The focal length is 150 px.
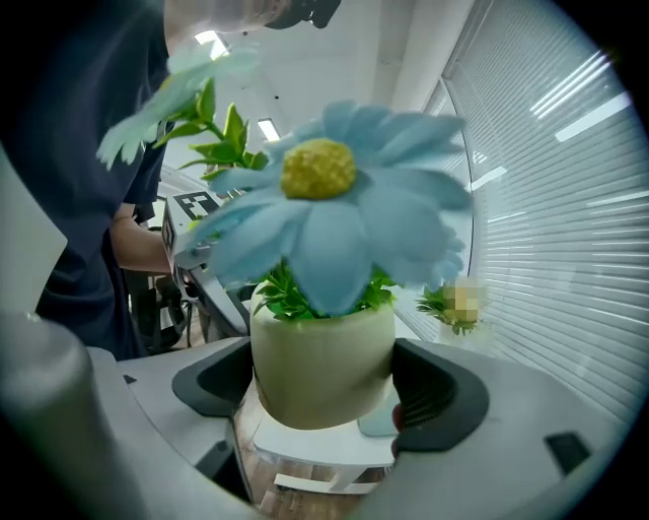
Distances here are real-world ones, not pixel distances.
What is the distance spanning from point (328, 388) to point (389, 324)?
0.163ft

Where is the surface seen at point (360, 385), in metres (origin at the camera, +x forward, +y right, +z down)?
(0.071, 0.020, 0.071)

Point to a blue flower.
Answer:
(326, 219)

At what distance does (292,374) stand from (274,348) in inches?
0.66

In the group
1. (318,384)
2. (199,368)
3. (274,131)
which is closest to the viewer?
(199,368)

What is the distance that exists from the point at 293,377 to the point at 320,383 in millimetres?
15

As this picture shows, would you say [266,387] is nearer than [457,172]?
Yes

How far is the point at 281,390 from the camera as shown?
0.231 ft

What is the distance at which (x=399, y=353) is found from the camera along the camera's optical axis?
0.266 ft

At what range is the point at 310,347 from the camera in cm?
6.6

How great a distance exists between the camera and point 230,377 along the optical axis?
0.065 m

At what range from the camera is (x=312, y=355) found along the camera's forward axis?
0.217ft

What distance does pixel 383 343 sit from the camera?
0.078 metres

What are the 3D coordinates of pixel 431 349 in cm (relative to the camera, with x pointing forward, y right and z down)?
(6.8, 5.9, 5.0)

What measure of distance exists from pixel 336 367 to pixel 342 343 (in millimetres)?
13

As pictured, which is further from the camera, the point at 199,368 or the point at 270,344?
the point at 270,344

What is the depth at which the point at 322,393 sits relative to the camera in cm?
6.7

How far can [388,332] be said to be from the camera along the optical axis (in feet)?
0.268
